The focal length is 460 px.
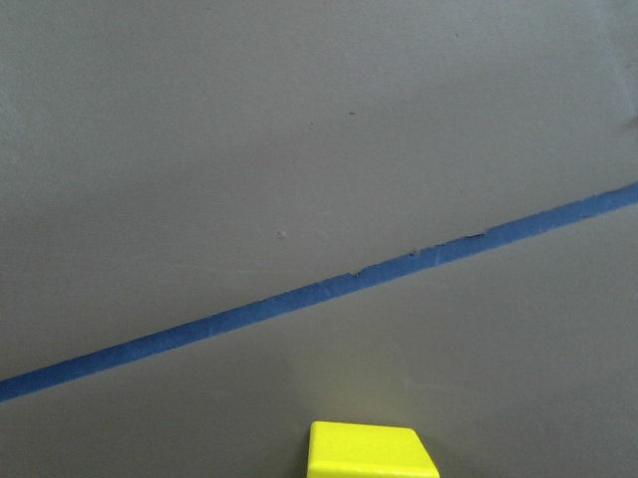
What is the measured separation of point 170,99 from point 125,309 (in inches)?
4.26

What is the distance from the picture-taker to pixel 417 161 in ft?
0.766

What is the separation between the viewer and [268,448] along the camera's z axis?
222 mm

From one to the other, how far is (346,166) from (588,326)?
0.142 m

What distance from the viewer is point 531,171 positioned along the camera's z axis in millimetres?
233

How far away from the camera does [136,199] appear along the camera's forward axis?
0.232 meters

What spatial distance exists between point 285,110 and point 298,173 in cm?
3.4

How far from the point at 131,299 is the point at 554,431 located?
0.707ft

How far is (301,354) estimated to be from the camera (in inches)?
8.89

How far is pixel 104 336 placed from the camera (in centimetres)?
22.7

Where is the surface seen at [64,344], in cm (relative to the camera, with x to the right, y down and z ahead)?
(-12.5, 5.0, 22.6)

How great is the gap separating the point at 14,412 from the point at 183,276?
0.343 ft

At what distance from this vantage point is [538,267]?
22.9 cm

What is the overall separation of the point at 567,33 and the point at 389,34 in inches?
3.64

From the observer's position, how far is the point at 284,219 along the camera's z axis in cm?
23.1

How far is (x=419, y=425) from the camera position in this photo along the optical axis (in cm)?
22.3

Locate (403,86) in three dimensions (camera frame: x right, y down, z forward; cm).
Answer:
(4.3, -8.0, 23.7)

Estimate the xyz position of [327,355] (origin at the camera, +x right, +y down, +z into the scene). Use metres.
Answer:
(0.004, 0.055, 0.226)
